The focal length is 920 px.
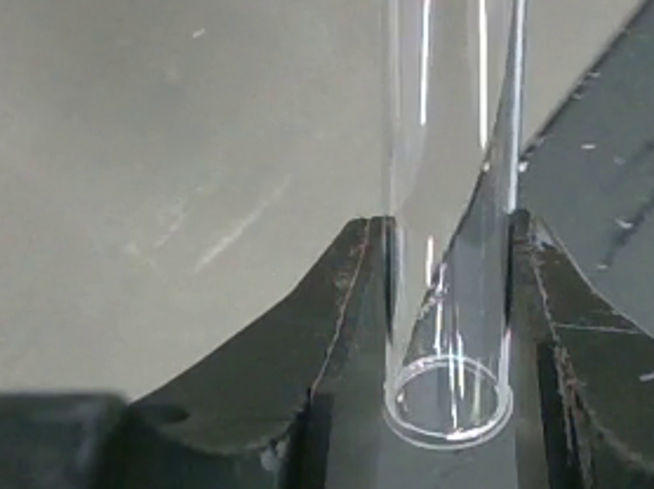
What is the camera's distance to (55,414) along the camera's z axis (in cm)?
3.7

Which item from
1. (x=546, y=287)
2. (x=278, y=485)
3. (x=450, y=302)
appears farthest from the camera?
(x=450, y=302)

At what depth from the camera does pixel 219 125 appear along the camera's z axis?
1.139 ft

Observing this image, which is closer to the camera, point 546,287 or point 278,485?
point 278,485

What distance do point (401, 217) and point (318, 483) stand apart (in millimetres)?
67

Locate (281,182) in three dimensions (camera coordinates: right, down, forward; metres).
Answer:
(-0.017, -0.024, 0.357)

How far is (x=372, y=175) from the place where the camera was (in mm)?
365

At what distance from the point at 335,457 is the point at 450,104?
2.38 inches

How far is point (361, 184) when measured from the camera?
0.365m

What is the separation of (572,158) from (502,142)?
270 millimetres

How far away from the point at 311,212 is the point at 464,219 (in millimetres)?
233

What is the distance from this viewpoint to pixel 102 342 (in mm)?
353

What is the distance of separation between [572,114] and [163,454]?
358mm

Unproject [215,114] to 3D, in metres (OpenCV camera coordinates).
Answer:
(-0.041, -0.049, 0.346)

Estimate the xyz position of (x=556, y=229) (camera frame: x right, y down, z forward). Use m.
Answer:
(0.098, -0.006, 0.385)

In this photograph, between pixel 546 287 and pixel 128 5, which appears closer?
pixel 546 287

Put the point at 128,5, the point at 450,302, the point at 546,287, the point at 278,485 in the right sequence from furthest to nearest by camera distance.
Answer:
1. the point at 128,5
2. the point at 450,302
3. the point at 546,287
4. the point at 278,485

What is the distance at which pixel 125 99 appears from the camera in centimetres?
33.7

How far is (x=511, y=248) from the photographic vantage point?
0.127 m

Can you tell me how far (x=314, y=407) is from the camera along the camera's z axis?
7.7 cm

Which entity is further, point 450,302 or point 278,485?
point 450,302

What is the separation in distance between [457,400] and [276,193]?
0.220 m

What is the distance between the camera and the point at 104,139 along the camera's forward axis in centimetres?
33.9
